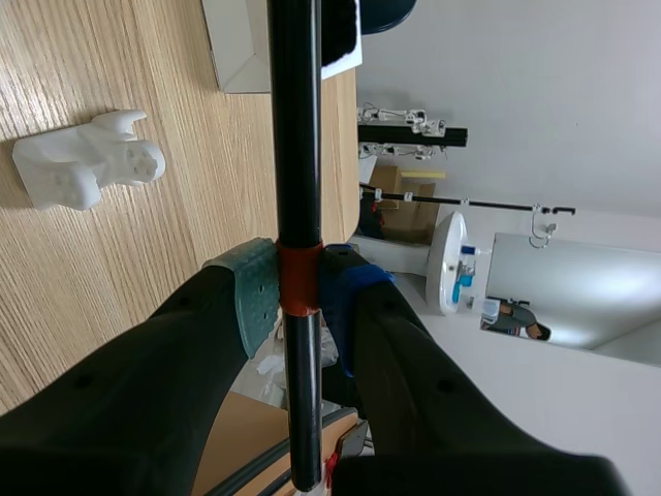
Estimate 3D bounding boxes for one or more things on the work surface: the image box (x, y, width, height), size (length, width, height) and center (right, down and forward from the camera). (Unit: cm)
1. white plastic part: [12, 110, 153, 101], [7.5, 3.7, 6.1], [-13.4, -5.2, 23.4] cm

